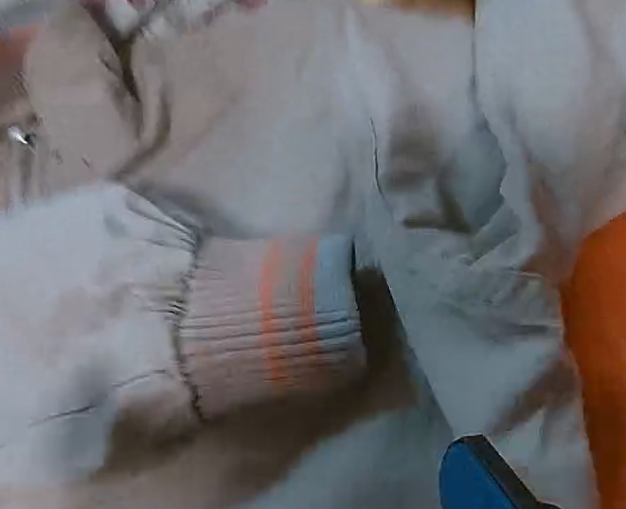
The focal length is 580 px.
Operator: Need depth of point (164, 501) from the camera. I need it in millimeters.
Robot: Depth: 163 millimeters.
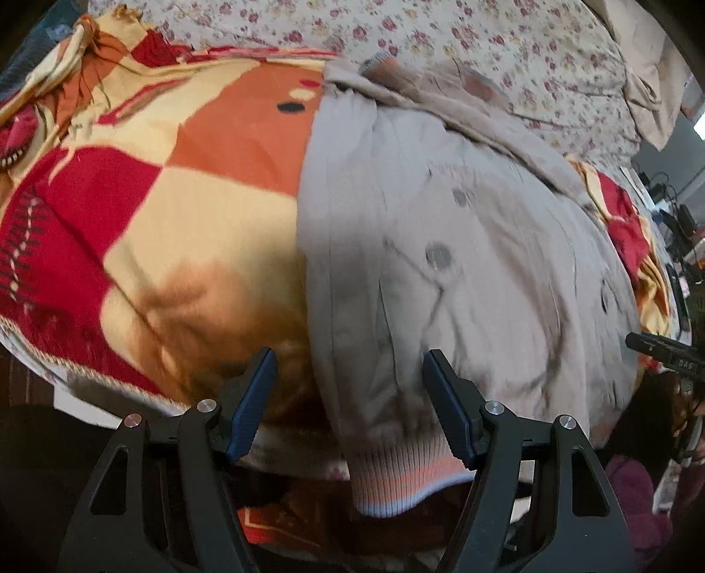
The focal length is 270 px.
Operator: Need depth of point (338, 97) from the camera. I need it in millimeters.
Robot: Depth: 222 millimeters.
